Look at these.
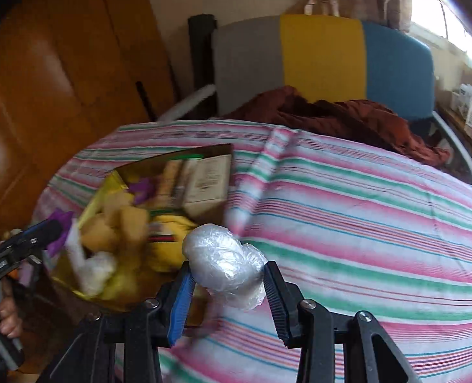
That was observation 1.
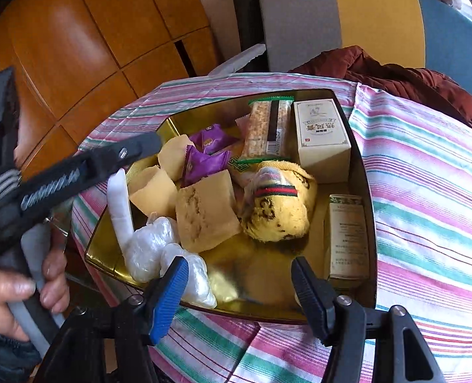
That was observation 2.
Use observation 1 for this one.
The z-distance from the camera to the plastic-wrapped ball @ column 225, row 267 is 102mm.
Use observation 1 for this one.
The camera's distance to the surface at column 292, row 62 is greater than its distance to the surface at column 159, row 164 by 362mm.
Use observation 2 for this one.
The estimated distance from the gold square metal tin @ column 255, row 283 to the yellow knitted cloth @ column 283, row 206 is 76mm.
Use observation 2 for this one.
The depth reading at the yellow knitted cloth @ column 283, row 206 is 143mm.
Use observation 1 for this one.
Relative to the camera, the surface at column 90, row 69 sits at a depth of 689mm.
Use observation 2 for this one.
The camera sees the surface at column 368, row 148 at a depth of 230mm.
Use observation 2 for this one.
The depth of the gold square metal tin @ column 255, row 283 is 165mm.
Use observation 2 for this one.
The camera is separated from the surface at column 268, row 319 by 100mm.
